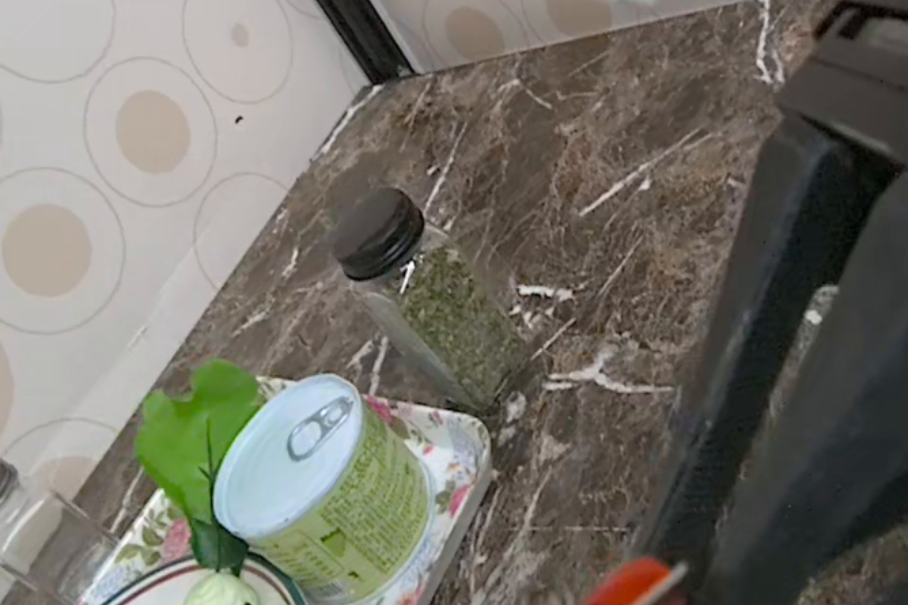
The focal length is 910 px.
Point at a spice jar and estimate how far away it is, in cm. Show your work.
Position in the image: (434, 298)
Opposite edges: (346, 212), (510, 375)
Apparent size = √((510 − 346)² + (375 − 212)²) = 231 px
True size ≈ 11.0 cm
Distance from the camera = focal length × true size ÷ apparent size = 910 × 11.0 ÷ 231 = 43.3 cm
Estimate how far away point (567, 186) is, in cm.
55.1
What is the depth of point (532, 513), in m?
0.394
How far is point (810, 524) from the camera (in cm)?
11.4
